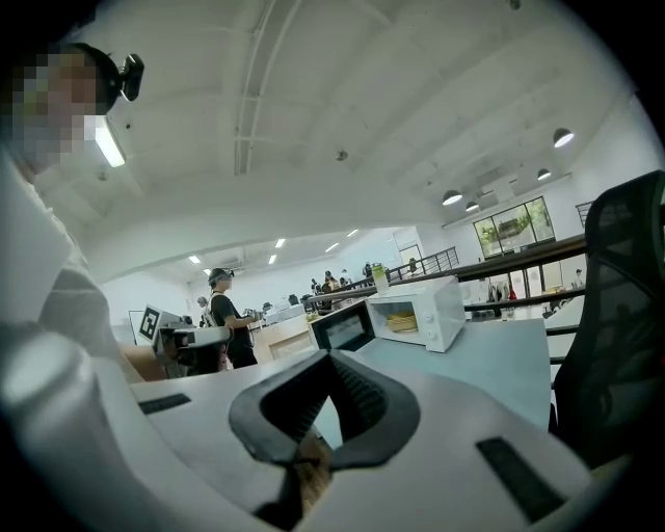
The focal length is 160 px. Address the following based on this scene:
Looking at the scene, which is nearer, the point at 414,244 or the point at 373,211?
the point at 373,211

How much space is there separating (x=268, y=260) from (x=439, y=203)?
661.3cm

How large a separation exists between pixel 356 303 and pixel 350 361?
30.08 inches

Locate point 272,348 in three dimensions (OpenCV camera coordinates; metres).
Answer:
(-0.570, 0.758, 1.356)

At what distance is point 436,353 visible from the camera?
20.14 inches

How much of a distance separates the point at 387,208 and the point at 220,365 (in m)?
4.222

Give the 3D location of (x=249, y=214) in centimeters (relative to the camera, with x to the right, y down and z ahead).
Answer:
(-129.8, -86.7, 223.0)

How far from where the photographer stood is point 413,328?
71.5 centimetres

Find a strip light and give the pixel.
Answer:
(107,142)

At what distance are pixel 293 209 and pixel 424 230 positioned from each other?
15.669 ft

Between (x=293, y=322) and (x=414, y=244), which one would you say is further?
(x=414, y=244)

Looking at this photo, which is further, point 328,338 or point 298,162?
point 298,162

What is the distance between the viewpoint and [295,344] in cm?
147.7

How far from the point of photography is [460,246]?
18.508 ft

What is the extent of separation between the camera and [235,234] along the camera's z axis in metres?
2.093

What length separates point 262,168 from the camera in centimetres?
240.2

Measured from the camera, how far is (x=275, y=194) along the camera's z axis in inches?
97.02

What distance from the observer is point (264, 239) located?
2343 millimetres
